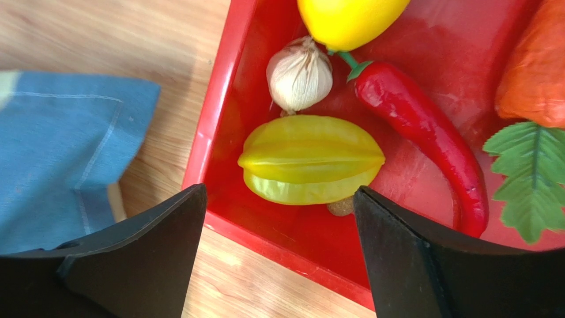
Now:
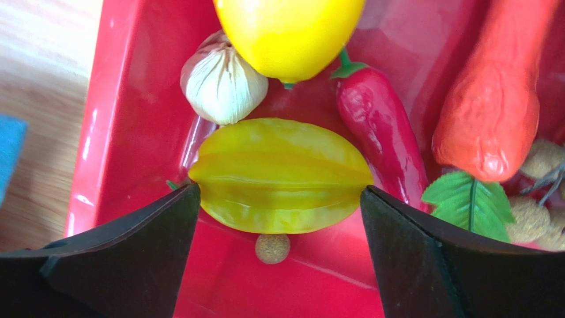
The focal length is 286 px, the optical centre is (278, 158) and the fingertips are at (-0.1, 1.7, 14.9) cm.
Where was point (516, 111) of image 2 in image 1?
out of view
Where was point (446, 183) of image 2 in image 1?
[509, 134]
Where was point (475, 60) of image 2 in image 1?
[541, 15]
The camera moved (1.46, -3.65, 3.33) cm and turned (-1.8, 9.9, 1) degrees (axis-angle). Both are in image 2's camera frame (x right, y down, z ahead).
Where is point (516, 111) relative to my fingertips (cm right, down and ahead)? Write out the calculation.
In image 1: out of view, so can't triangulate
Depth by eye ≈ 13.5 cm
Right of the camera ≈ 11.4 cm
Down from the camera ≈ -2.3 cm
From the fingertips = (right, down, depth) − fingertips = (11.4, -2.3, 13.5) − (-0.1, 1.7, 14.9) = (11.5, -4.0, -1.4) cm
If I closed now, would that point be between the fingertips? no
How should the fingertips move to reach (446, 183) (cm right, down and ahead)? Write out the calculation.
In image 1: (509, 134)
Lens distortion: small
Without the rotation = (509, 134) rotated by (1.8, -9.9, -1) degrees = (437, 125)
Parallax in y = 125 − 183 = -58 px
Pixels from centre = 125 − 158 = -33 px
Depth = (focal length × move down − pixels from centre × move ahead) / parallax = (286 × (-3.65) − (-33) × 3.33) / (-58) = (-1043.9 − (-109.89)) / (-58) = -934.01 / (-58) = 16.1 cm
Right of the camera = (x − centre x) × depth / focal length = (446 − 278) × 16.1 / 286 = 9.5 cm
Down from the camera = (y − centre y) × depth / focal length = (183 − 158) × 16.1 / 286 = 1.4 cm
From the fingertips = (right, down, depth) − fingertips = (9.5, 1.4, 16.1) − (-0.1, 1.7, 14.9) = (9.6, -0.3, 1.2) cm
If I closed now, would that point be between the fingertips? no
